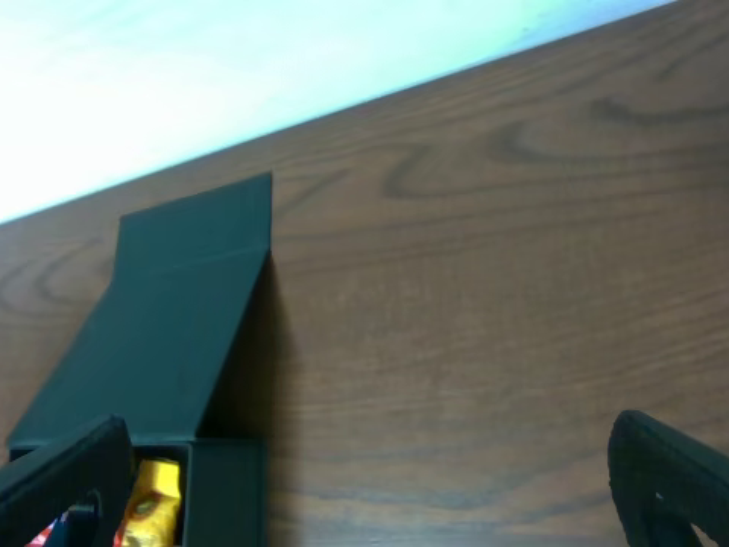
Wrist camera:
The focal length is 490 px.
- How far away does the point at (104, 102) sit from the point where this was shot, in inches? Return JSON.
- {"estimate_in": 19.0}
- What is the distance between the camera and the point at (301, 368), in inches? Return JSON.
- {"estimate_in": 15.7}
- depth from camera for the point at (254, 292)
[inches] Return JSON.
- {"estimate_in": 17.4}
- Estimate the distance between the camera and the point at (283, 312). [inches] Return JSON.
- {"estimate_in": 16.7}
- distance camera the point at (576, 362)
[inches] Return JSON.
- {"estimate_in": 12.5}
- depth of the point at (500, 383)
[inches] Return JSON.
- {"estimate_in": 13.2}
